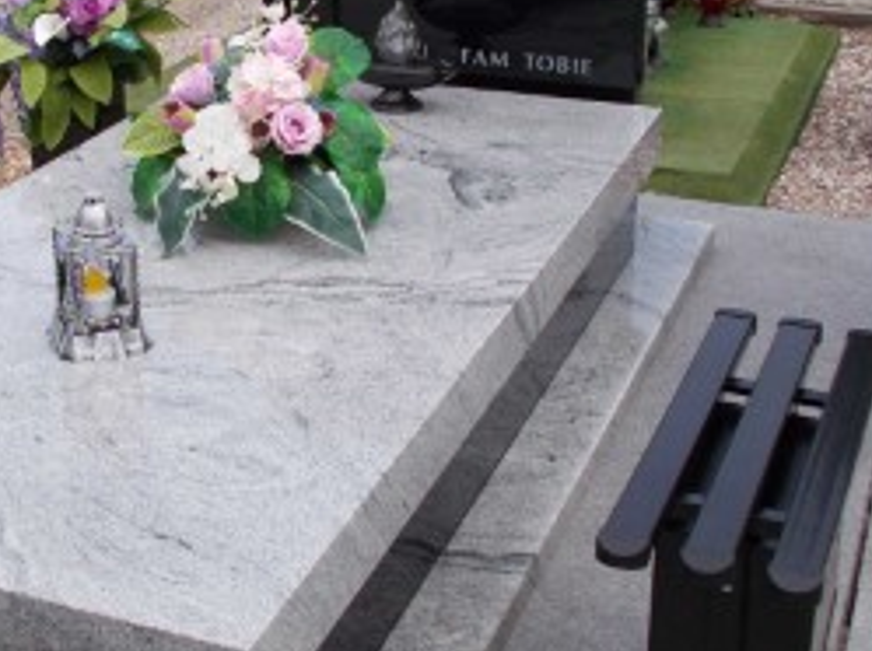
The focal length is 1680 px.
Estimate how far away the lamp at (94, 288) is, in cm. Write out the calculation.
Edge pixels: (88, 195), (106, 354)
Real size ≈ 23.2 cm
Size in the image = √((106 - 88)² + (354 - 195)²) = 160 px
Distance from the camera = focal length × real size / size in the image = 1680 × 23.2 / 160 = 243.6 cm
